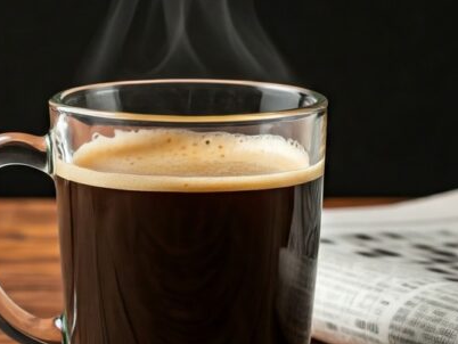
Prompt: From the image, estimate how long the mug rim really is. [inches] Roughly is fine. Number only.
Response: 3

Prompt: camera to the mug rim distance pls
[inches] Roughly is fine. Number only.
Response: 21

Prompt: Length of the coffee foam, in inches? Roughly is fine. Number only.
Response: 3

